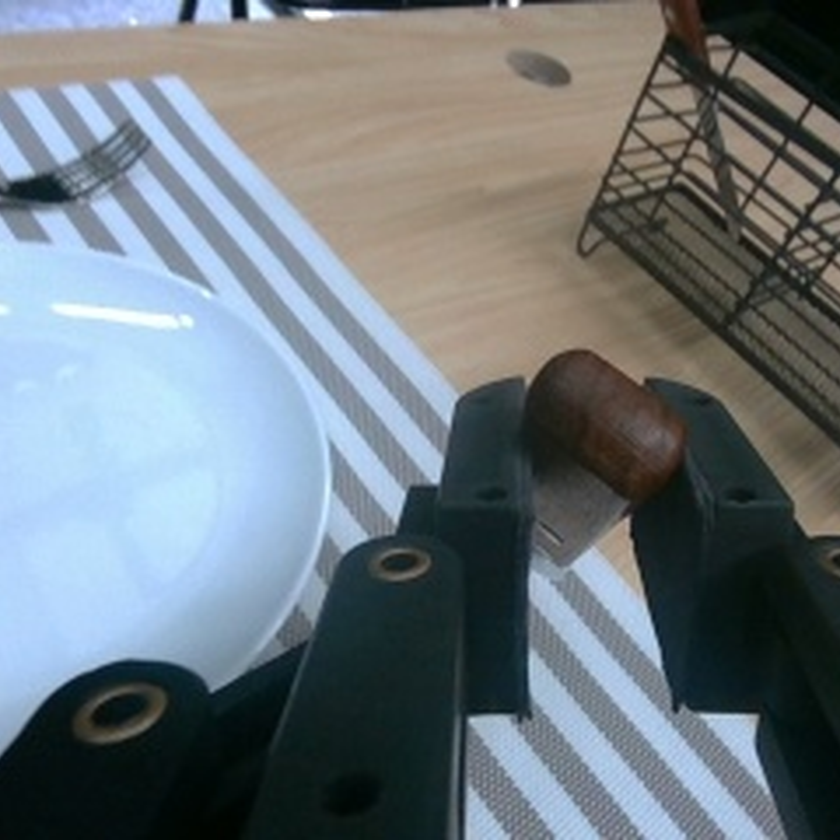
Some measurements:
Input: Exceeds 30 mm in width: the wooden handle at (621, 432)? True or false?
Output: false
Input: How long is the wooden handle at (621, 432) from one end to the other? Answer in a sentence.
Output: The estimated length of the wooden handle at (621, 432) is 19 mm.
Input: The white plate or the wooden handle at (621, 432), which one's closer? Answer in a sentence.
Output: Of the wooden handle at (621, 432) and the white plate, the lower depth value goes to the wooden handle.
